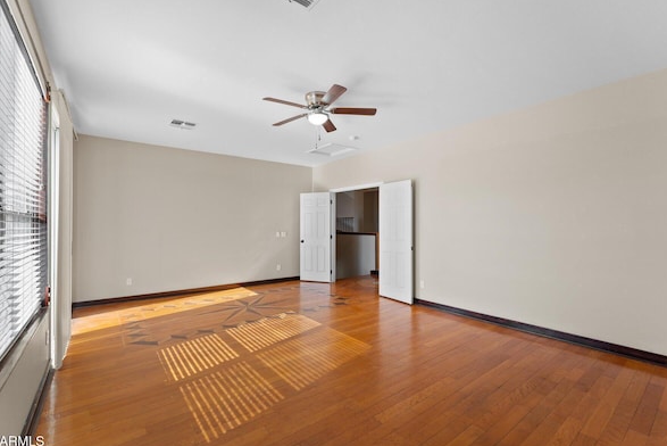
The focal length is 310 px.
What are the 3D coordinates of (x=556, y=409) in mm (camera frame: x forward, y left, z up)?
(2305, -1621, -1354)

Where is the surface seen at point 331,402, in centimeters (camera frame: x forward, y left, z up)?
(235, 2, -135)

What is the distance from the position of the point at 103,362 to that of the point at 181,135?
3.51m

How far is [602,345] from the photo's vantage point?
3349 millimetres

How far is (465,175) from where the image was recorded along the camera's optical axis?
458cm

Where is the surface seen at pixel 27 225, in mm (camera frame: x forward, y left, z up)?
(2072, 2096, -19)

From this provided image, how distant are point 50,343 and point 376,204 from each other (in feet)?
27.5

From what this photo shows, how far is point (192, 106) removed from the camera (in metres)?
3.82

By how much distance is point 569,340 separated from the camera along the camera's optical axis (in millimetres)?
3576

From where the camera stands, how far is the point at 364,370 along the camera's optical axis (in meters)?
2.86

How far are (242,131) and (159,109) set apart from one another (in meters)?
1.21

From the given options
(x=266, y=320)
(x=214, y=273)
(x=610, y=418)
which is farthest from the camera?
(x=214, y=273)

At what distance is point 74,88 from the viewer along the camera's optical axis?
10.8ft

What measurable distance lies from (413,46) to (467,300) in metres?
3.50

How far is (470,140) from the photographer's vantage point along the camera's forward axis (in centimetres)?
451

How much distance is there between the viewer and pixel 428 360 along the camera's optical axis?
3091 mm

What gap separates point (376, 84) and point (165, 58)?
205cm

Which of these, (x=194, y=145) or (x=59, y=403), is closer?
(x=59, y=403)

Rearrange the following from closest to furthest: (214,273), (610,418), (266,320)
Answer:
(610,418) → (266,320) → (214,273)

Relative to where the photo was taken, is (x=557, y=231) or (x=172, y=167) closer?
(x=557, y=231)

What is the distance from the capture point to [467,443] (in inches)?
76.2

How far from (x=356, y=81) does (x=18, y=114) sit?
8.76ft

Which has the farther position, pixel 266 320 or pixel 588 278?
pixel 266 320
